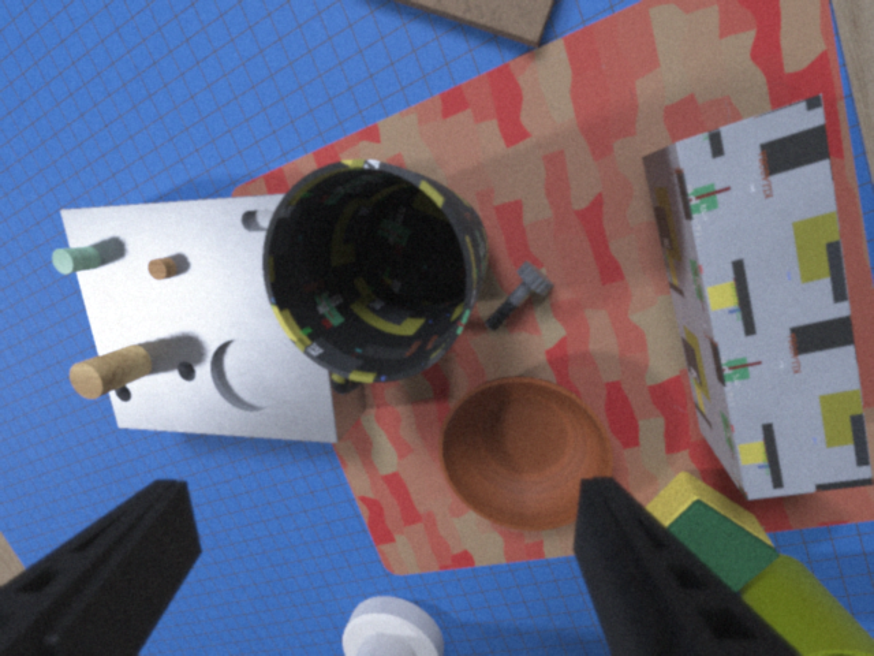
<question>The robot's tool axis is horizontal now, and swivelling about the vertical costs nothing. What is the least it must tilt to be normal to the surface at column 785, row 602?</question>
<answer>approx. 7 deg</answer>
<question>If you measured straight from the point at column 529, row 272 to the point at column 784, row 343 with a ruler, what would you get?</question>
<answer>approx. 131 mm</answer>
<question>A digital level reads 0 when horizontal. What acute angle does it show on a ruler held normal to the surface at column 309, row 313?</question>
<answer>approx. 2 deg</answer>
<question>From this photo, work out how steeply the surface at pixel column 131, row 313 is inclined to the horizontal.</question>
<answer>approx. 0 deg</answer>
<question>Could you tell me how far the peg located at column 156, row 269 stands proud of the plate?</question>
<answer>approx. 9 mm</answer>
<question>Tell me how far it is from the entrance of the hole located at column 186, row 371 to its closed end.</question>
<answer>approx. 12 mm</answer>
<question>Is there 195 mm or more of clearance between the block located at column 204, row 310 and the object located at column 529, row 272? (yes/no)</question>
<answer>no</answer>
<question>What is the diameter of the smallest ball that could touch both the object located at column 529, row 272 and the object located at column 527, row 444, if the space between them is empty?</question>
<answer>approx. 31 mm</answer>
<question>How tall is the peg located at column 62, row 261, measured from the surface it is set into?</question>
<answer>approx. 19 mm</answer>
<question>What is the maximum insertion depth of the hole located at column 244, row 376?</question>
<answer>approx. 6 mm</answer>
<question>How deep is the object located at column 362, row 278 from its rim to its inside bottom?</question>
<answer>approx. 116 mm</answer>
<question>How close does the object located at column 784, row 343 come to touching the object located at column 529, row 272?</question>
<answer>approx. 66 mm</answer>
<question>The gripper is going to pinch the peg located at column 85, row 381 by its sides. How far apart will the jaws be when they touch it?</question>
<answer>approx. 25 mm</answer>
